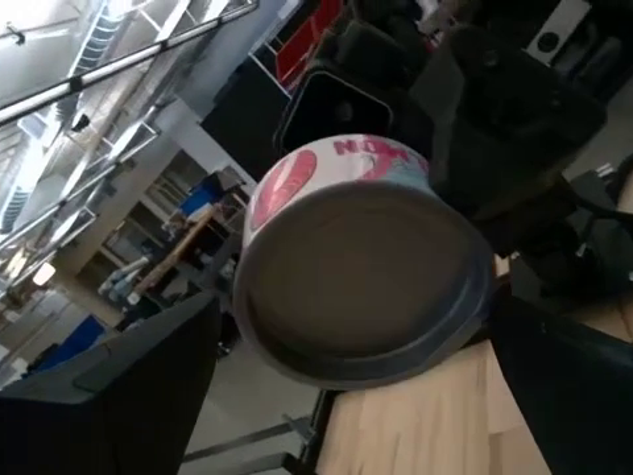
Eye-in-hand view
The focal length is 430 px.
1. Between pixel (269, 401) and pixel (75, 112), which is at greater depth?
Pixel (75, 112)
2. Which is nearest the camera out of pixel (36, 185) and pixel (540, 226)?
Pixel (540, 226)
3. If I'm looking through this camera, how far away is pixel (203, 312)?
0.09 metres
4. What's the distance from my viewpoint to pixel (340, 438)?
0.57 metres
5. Depth estimate for pixel (83, 318), please.
4.82 metres
